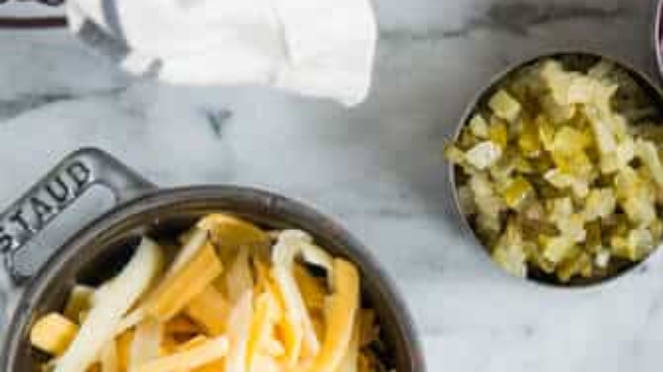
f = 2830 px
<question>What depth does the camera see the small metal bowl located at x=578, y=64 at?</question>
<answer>Approx. 745 mm.</answer>
